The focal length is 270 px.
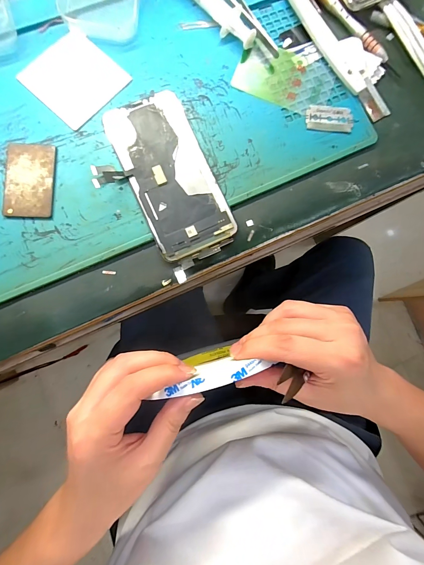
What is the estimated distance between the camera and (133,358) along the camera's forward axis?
0.203 m

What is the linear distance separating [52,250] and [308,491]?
12.15 inches

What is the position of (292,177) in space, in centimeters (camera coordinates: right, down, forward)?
(6.9, -9.0, 23.5)

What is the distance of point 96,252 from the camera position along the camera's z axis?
0.218 meters

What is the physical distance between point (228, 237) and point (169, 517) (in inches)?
10.44

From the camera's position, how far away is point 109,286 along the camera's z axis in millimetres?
219

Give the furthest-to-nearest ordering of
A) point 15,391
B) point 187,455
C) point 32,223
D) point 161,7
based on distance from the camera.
1. point 15,391
2. point 187,455
3. point 161,7
4. point 32,223

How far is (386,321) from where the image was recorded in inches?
39.87

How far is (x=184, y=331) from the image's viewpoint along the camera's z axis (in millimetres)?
500

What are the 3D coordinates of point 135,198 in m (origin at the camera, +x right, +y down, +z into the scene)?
(-0.062, -0.069, 0.224)

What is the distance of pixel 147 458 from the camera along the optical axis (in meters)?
0.193

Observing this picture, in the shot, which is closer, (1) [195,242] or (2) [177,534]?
(1) [195,242]

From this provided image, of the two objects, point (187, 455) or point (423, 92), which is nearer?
point (423, 92)

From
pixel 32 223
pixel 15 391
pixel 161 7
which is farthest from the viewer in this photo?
pixel 15 391

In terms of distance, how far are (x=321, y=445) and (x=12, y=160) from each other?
403 millimetres

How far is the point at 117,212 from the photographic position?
222 millimetres

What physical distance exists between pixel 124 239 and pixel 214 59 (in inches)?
7.07

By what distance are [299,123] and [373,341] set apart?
0.989 m

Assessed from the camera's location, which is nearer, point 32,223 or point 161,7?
point 32,223

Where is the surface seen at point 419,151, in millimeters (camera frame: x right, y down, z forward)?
(187, -118, 247)

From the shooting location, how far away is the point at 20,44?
8.97 inches

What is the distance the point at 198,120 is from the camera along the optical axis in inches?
9.25

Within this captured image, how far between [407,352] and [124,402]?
3.754ft
